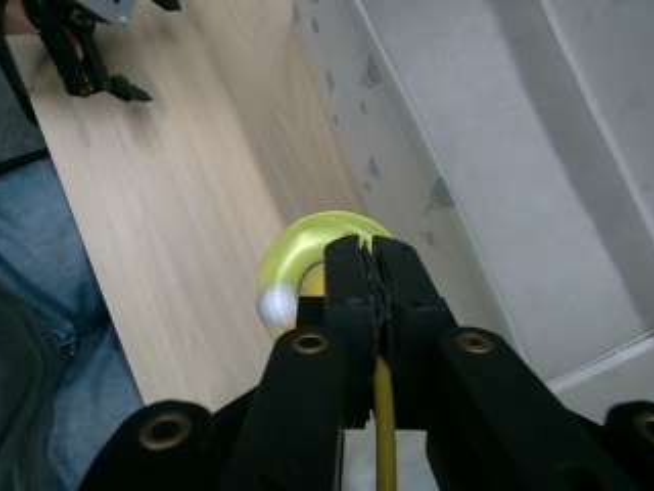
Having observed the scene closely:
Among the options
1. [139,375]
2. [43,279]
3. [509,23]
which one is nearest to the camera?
[139,375]

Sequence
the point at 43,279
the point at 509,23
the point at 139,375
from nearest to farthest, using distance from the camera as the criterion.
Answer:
1. the point at 139,375
2. the point at 43,279
3. the point at 509,23

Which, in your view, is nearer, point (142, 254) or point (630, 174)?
point (142, 254)

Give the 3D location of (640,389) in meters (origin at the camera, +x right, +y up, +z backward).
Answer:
(0.272, -0.125, -0.383)

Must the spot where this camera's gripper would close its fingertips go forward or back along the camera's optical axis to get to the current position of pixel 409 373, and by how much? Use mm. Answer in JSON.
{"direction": "back", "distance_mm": 31}

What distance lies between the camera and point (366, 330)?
0.268 feet

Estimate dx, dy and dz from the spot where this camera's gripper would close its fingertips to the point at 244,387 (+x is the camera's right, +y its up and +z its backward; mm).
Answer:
(-87, -129, -309)

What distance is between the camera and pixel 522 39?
0.479m

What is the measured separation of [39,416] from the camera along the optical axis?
41.6 cm

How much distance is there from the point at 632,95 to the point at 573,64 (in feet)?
0.244

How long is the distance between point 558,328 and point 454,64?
294mm

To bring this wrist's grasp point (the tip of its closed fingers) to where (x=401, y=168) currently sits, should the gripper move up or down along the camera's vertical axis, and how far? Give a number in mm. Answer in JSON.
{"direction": "up", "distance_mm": 59}

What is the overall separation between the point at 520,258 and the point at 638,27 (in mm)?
235

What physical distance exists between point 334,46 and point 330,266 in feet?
0.943

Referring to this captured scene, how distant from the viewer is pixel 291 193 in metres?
0.448

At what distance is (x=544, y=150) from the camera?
467mm

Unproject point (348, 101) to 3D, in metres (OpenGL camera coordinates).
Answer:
(0.017, 0.117, -0.361)

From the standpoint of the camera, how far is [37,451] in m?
0.411

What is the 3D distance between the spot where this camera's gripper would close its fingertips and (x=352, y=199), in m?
0.343

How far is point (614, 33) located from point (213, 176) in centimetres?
41.5

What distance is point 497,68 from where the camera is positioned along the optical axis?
474mm

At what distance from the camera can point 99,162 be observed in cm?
43.8

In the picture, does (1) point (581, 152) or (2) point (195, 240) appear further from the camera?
(1) point (581, 152)

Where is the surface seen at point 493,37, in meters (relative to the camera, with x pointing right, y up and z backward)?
(0.180, 0.224, -0.478)

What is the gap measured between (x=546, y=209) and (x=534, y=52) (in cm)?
17.3

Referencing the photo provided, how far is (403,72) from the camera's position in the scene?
0.467m

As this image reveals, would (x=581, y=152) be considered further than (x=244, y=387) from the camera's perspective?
Yes
